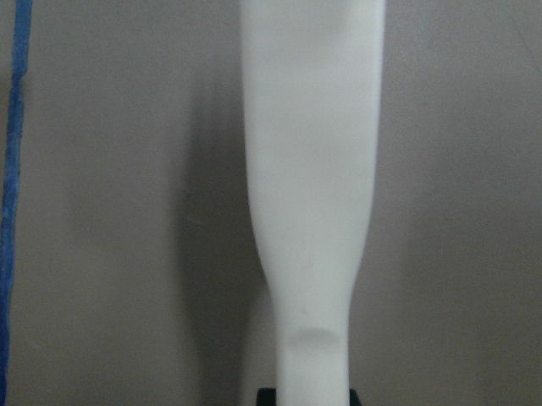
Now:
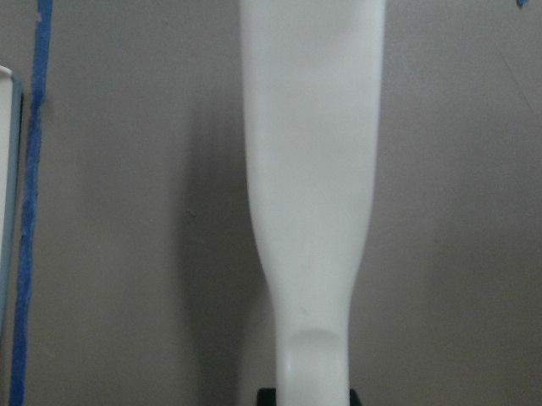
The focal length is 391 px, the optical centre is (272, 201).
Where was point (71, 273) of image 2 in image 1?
[57, 261]
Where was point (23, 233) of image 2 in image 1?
[3, 217]
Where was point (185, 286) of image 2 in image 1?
[183, 272]
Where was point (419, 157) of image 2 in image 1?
[432, 130]
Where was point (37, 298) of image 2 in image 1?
[20, 289]
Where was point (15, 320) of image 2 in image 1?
out of view
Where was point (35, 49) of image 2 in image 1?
[16, 15]
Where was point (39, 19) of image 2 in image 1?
out of view
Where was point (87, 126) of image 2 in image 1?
[74, 99]
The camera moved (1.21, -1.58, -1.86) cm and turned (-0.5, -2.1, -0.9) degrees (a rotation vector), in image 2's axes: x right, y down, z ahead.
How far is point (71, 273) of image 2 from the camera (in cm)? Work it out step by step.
Match in image 1: (57, 261)
Lens distortion: small
With the camera's turn undone = (57, 261) rotated by (0.5, 2.1, 0.9) degrees = (75, 253)
Shift in y = 253 − 273 = -20 px
Pixels from centre = 253 − 201 = 52 px
Depth = (focal length × move down − pixels from centre × move ahead) ÷ shift = (391 × (-1.58) − 52 × (-1.86)) ÷ (-20) = (-617.78 − (-96.72)) ÷ (-20) = -521.06 ÷ (-20) = 26.1 cm
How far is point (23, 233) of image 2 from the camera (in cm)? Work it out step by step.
Match in image 1: (3, 217)
Lens distortion: small
With the camera's turn undone = (3, 217) rotated by (0.5, 2.1, 0.9) degrees = (23, 209)
Shift in y = 209 − 233 = -24 px
Pixels from centre = 209 − 201 = 8 px
Depth = (focal length × move down − pixels from centre × move ahead) ÷ shift = (391 × (-1.58) − 8 × (-1.86)) ÷ (-24) = (-617.78 − (-14.88)) ÷ (-24) = -602.9 ÷ (-24) = 25.1 cm
